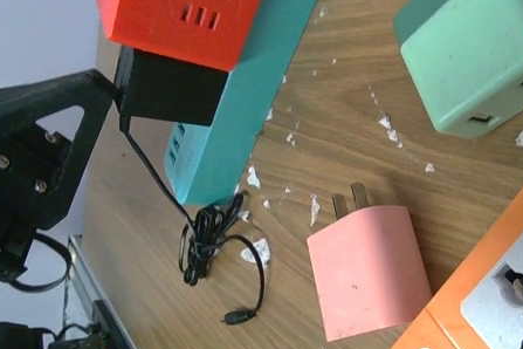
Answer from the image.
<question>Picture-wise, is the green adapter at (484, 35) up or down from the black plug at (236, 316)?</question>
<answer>Up.</answer>
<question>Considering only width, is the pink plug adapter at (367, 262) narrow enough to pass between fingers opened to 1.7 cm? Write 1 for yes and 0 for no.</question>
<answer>0</answer>
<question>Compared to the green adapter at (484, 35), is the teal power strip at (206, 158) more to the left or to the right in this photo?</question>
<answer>Left.</answer>
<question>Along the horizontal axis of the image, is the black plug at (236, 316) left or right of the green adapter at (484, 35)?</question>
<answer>Left.</answer>
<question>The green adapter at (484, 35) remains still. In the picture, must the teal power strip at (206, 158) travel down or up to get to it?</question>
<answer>Up.</answer>
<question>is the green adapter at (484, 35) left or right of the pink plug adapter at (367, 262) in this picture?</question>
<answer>Right.</answer>
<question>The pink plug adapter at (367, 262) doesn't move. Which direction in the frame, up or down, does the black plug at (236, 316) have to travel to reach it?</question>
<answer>Up.</answer>
